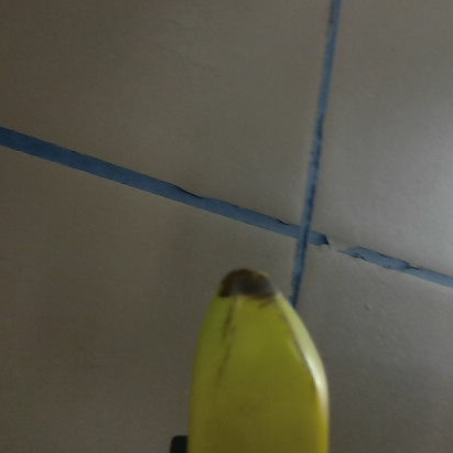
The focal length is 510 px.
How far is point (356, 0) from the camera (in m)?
0.455
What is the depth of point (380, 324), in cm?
44.9
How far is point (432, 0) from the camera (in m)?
0.518
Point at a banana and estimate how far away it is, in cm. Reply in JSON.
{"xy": [260, 386], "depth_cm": 12.0}
